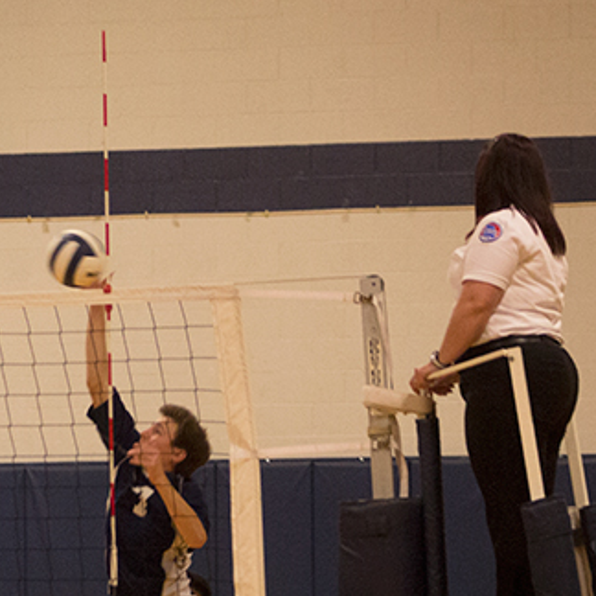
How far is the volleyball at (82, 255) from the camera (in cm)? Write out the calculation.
Endpoints: (46, 260), (108, 261)
Actual span ≈ 23.4 cm
Apparent span = √((108 − 46)² + (261 − 260)²) = 62 px
Focal length ≈ 3240 px
Distance from the camera = focal length × actual span / apparent span = 3240 × 23.4 / 62 = 1222.8 cm
